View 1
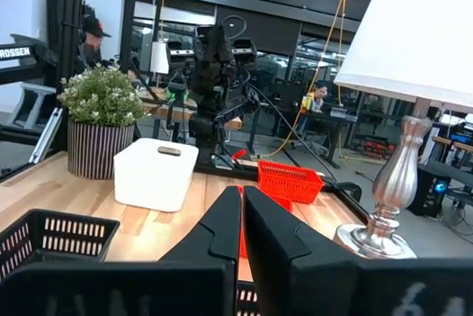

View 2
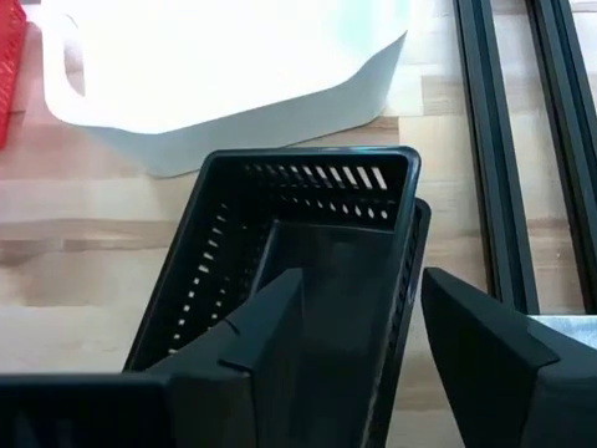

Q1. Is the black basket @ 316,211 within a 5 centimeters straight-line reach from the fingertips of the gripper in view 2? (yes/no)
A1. no

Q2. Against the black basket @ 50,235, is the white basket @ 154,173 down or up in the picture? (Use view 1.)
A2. up

